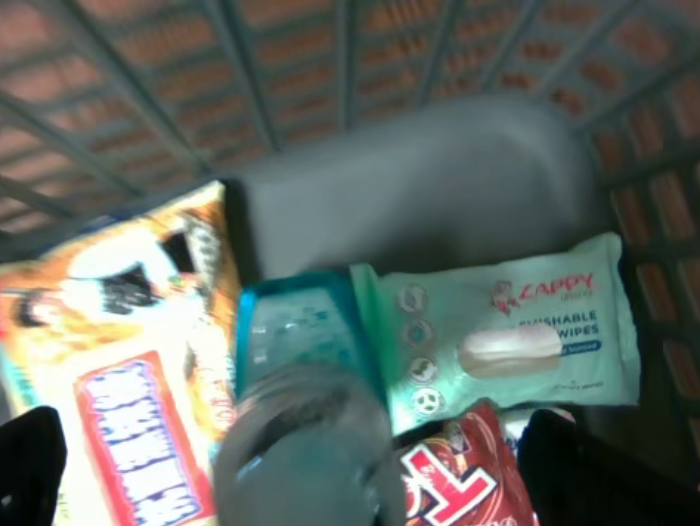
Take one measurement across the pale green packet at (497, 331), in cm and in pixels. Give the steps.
True size: about 6.2 cm
Endpoints: (489, 266), (507, 405)
Apparent size = sqrt((507 - 489)^2 + (405 - 266)^2) = 140 px
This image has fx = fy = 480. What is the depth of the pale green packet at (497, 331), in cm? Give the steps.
Depth = focal length * true size / apparent size = 480 * 6.2 / 140 = 21.3 cm
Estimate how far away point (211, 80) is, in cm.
16.2
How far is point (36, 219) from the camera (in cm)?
23.1
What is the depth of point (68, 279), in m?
0.21
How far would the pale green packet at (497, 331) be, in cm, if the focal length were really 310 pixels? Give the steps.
Depth = focal length * true size / apparent size = 310 * 6.2 / 140 = 13.7 cm
